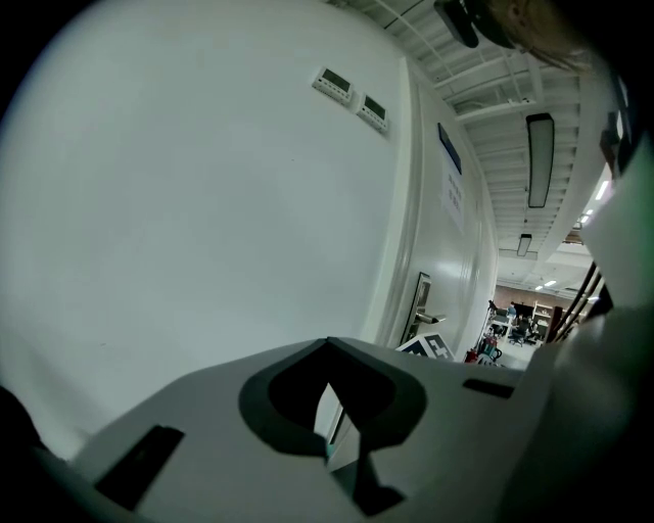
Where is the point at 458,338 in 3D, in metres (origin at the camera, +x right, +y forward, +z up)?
(0.962, 0.864, -0.573)

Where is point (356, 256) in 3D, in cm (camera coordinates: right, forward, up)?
(5.3, 28.3, 0.8)

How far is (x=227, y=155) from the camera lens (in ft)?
0.516

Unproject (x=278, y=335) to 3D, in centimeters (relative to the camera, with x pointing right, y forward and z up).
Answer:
(-7.7, 22.2, -11.7)

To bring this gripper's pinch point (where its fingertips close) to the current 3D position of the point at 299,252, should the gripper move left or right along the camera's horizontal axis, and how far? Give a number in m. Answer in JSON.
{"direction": "left", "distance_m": 0.050}

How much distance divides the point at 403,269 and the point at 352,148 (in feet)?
0.917

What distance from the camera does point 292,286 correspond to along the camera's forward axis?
0.227m

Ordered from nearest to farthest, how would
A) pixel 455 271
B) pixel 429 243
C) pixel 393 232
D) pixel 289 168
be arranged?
pixel 289 168, pixel 393 232, pixel 429 243, pixel 455 271

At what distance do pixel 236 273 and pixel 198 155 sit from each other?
16.3cm

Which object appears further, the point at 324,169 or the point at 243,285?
the point at 324,169

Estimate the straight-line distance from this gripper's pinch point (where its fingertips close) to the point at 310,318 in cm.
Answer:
14.9

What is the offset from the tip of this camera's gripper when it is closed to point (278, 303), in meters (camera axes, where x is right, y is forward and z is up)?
(-0.081, 0.108, -0.010)

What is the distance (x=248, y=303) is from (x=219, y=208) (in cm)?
13.2

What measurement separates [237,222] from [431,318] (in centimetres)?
49.9

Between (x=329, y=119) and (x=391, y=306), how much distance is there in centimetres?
40.5

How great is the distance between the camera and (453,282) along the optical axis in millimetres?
595

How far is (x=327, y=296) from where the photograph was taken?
0.855 feet

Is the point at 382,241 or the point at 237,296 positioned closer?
the point at 237,296

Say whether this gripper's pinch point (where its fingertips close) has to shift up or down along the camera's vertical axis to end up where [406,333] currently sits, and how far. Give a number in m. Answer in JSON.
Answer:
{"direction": "down", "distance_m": 0.162}

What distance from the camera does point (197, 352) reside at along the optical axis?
16.0 cm

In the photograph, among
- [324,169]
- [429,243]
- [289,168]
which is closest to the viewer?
[289,168]

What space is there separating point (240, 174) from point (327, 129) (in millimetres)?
172

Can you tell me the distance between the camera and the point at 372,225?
11.67 inches

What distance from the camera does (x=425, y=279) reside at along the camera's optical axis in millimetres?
416

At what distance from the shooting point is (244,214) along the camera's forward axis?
0.596 feet

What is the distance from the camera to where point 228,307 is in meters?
0.182

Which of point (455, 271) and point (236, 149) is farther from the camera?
point (455, 271)
